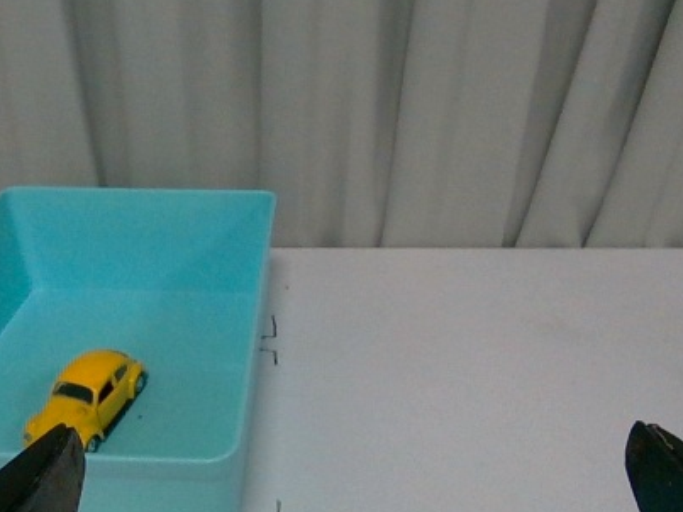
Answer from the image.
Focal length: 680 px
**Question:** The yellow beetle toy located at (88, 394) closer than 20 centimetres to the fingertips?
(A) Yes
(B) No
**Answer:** B

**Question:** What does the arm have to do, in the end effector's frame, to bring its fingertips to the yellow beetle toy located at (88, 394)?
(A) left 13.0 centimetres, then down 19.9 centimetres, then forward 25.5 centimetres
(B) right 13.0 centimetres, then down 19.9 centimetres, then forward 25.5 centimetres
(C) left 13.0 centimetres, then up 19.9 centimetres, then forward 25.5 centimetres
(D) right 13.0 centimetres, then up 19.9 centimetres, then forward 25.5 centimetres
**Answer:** A

